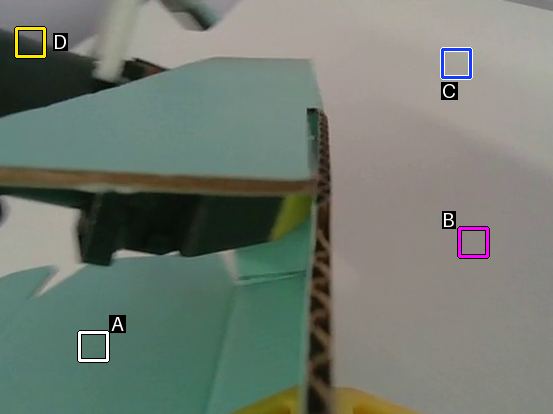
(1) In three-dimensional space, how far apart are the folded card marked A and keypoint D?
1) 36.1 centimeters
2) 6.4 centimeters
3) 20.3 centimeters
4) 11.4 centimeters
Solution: 3
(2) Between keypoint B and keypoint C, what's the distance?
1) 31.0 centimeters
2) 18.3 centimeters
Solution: 2
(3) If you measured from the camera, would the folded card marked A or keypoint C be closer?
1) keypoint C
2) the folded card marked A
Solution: 2
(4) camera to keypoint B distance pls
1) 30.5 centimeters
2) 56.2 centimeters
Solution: 1
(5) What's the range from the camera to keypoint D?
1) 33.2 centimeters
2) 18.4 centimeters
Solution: 2
